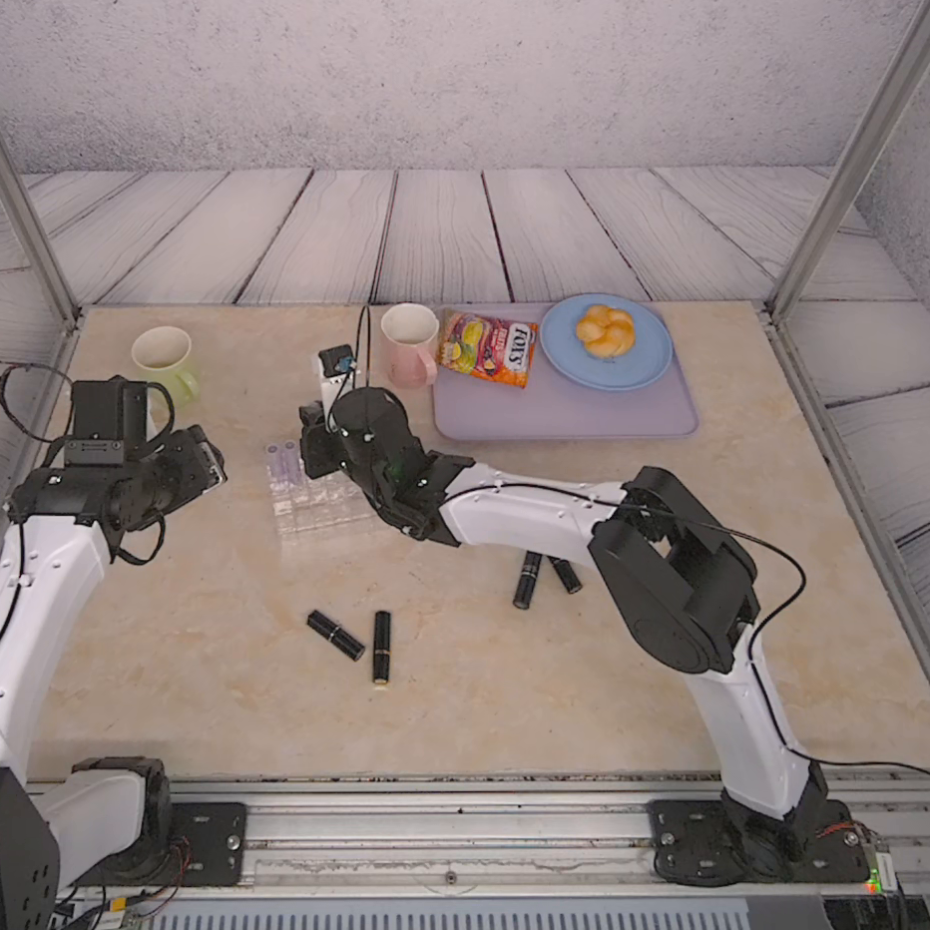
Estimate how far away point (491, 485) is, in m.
0.67
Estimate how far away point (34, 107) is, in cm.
100.3
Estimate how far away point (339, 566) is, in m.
0.95
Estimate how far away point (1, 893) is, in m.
0.39
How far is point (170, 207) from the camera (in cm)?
113.0
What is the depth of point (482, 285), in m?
1.24
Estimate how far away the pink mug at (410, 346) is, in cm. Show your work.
Edge pixels: (410, 302), (410, 389)
Actual span ≈ 12.5 cm
Span in pixels = 389 − 302 = 87 px
Focal length ≈ 750 px
Depth = focal length × actual span / span in pixels = 750 × 12.5 / 87 = 107.8 cm
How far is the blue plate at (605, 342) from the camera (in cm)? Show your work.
Edge pixels: (538, 342), (672, 342)
Actual span ≈ 20.3 cm
Span in pixels = 672 − 538 = 134 px
Depth = focal length × actual span / span in pixels = 750 × 20.3 / 134 = 113.6 cm
